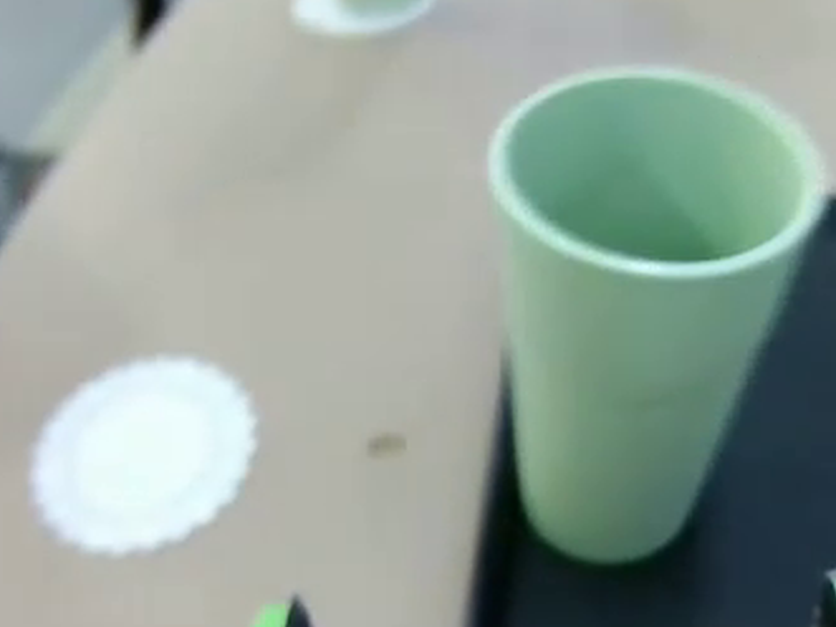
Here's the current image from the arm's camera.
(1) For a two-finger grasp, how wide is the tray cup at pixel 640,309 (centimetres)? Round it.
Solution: 8 cm
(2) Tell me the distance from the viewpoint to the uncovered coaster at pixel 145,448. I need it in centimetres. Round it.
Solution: 37 cm
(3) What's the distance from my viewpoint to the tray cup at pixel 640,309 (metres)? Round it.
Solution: 0.22 m
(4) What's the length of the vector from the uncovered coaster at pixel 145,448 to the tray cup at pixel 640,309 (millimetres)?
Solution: 243 mm
